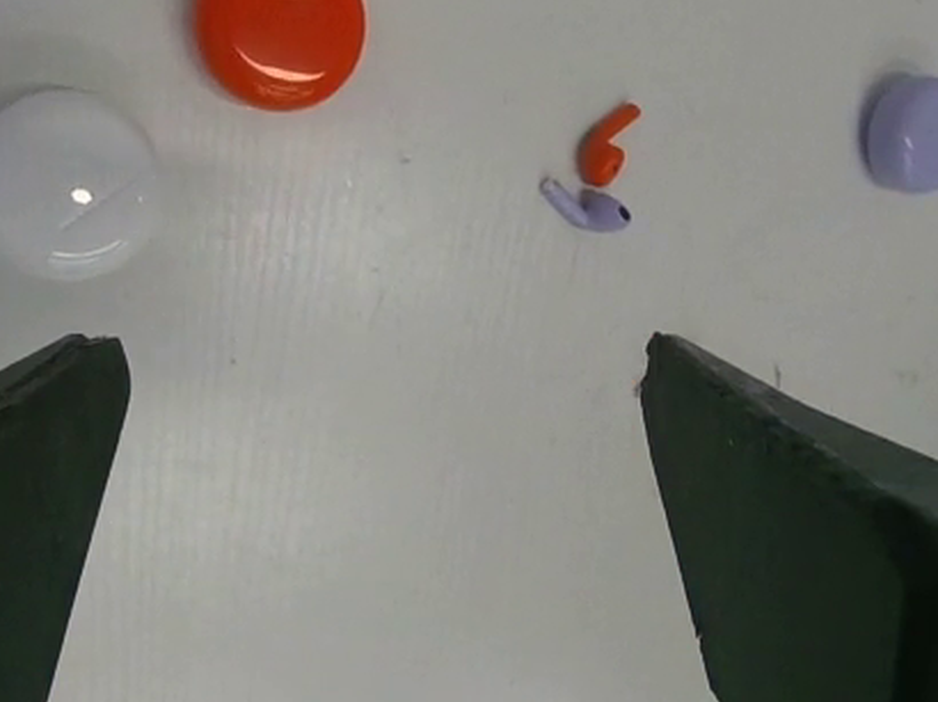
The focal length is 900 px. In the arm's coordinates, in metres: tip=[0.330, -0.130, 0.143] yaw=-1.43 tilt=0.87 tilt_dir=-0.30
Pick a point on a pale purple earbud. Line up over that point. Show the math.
Pale purple earbud: at (595, 211)
Going straight down, the gripper lands at: (188, 261)
Offset right in the image ≈ 0.141 m
Offset up in the image ≈ 0.010 m
Image right, in the arm's axes = (cos(yaw), sin(yaw)) = (cos(-1.43), sin(-1.43)) = (0.140, -0.990)
Image up, in the arm's axes = (-sin(yaw), cos(yaw)) = (0.990, 0.140)
Move = offset right × image right + offset up × image up = 0.141 × (0.140, -0.990) + 0.010 × (0.990, 0.140) = (0.030, -0.138) m
New position = tip + move = (0.330, -0.130) + (0.030, -0.138) = (0.360, -0.268) m
Length of the move = √(0.030² + (-0.138)²) = 0.141 m
Lined up to begin with (within 0.02 m)? 0.141 ≥ 0.02, so no
